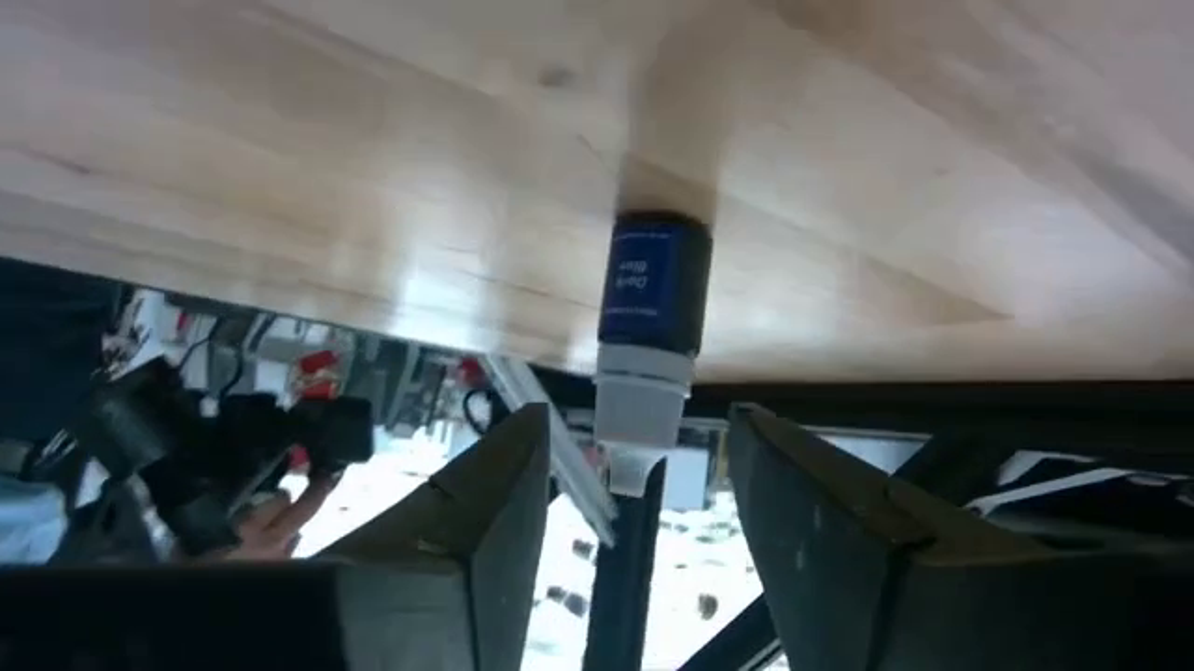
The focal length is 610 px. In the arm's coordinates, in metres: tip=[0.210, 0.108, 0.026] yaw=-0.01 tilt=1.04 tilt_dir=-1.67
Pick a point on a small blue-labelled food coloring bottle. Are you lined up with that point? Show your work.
Small blue-labelled food coloring bottle: at (657, 286)
Going straight down, the gripper lands at: (652, 435)
Error right in the image ~ -0.003 m
Error up in the image ~ 0.009 m
Image right, in the arm's axes = (cos(yaw), sin(yaw)) = (cos(-0.01), sin(-0.01)) = (1.000, -0.010)
Image up, in the arm's axes = (-sin(yaw), cos(yaw)) = (0.010, 1.000)
Move = error right * image right + error up * image up = -0.003 * (1.000, -0.010) + 0.009 * (0.010, 1.000) = (-0.003, 0.009) m
Target = tip + move = (0.210, 0.108) + (-0.003, 0.009) = (0.207, 0.117) m
Distance to move = sqrt((-0.003)**2 + 0.009**2) = 0.009 m
Lined up (within 0.02 m)? 0.009 < 0.02, so yes
